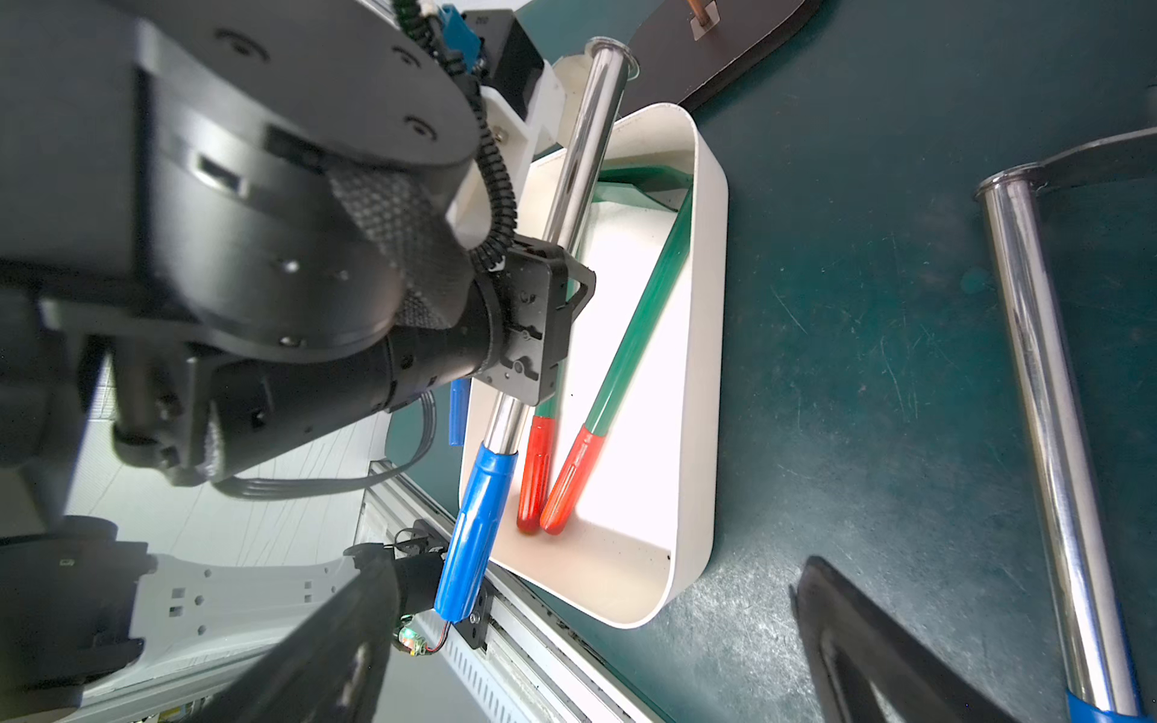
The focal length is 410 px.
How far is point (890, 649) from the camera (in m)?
0.068
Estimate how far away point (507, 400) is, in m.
0.233
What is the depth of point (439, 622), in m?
0.514
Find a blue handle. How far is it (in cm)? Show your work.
Location: (476, 528)
Edge pixels: (448, 622), (498, 454)
Span in the image = sqrt((498 - 448)^2 + (622 - 454)^2) = 175 px
True span ≈ 9.9 cm
Distance from the camera = focal length * true span / span in the image = 410 * 9.9 / 175 = 23.2 cm
